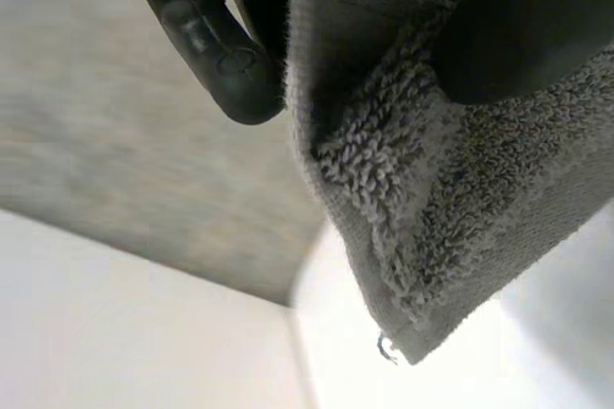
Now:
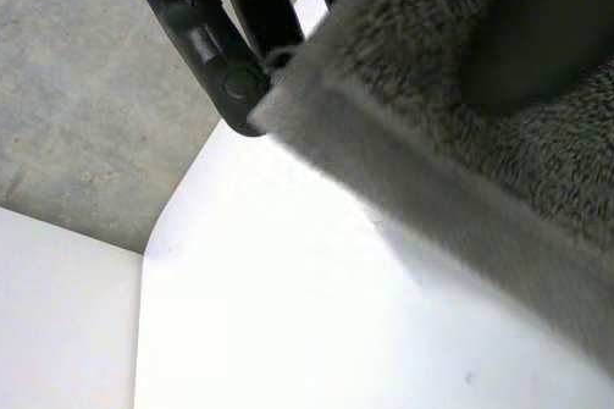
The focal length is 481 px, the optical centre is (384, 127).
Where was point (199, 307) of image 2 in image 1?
[362, 345]
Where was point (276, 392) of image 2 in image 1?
[443, 395]
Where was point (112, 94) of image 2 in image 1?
[265, 185]
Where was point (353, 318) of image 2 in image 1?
[492, 344]
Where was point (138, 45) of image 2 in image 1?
[282, 148]
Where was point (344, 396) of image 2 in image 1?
[494, 390]
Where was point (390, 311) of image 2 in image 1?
[516, 339]
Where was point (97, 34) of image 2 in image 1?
[254, 143]
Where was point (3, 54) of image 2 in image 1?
[194, 164]
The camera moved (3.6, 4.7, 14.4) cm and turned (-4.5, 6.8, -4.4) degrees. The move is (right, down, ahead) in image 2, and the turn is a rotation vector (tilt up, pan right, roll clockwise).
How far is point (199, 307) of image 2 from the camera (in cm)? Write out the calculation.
In image 1: (362, 345)
Lens distortion: small
Without the rotation = (362, 345) rotated by (4.5, -6.8, 4.4) degrees = (291, 299)
Shift in x = 291 − 199 = 92 px
Pixels from centre = 291 − 384 = -93 px
Depth = (focal length × move right − pixels from centre × move ahead) / shift = (481 × 3.6 − (-93) × 14.4) / 92 = (1731.6 − (-1339.2)) / 92 = 3070.8 / 92 = 33.4 cm
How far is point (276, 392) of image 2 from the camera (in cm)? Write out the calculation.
In image 1: (443, 395)
Lens distortion: small
Without the rotation = (443, 395) rotated by (4.5, -6.8, 4.4) degrees = (366, 348)
Shift in x = 366 − 276 = 90 px
Pixels from centre = 366 − 384 = -18 px
Depth = (focal length × move right − pixels from centre × move ahead) / shift = (481 × 3.6 − (-18) × 14.4) / 90 = (1731.6 − (-259.2)) / 90 = 1990.8 / 90 = 22.1 cm
